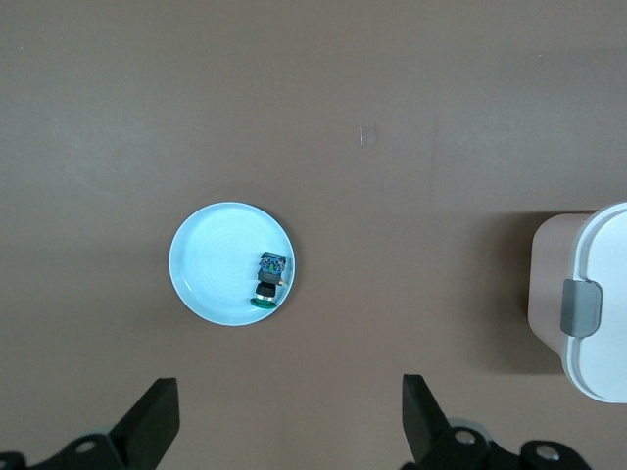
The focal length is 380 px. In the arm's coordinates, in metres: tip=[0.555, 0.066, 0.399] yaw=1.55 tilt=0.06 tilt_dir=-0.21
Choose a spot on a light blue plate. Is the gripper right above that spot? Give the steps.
Light blue plate: at (211, 253)
Where the gripper would land: (313, 241)
Offset right in the picture ≈ -0.153 m
Offset up in the picture ≈ -0.016 m
Picture right, in the arm's axes = (cos(yaw), sin(yaw)) = (cos(1.55), sin(1.55)) = (0.021, 1.000)
Picture up, in the arm's axes = (-sin(yaw), cos(yaw)) = (-1.000, 0.021)
Move = offset right × picture right + offset up × picture up = -0.153 × (0.021, 1.000) + (-0.016) × (-1.000, 0.021) = (0.013, -0.153) m
New position = tip + move = (0.555, 0.066) + (0.013, -0.153) = (0.568, -0.087) m
Length of the move = √(0.013² + (-0.153)²) = 0.154 m
Lined up (within 0.02 m)? 0.154 ≥ 0.02, so no
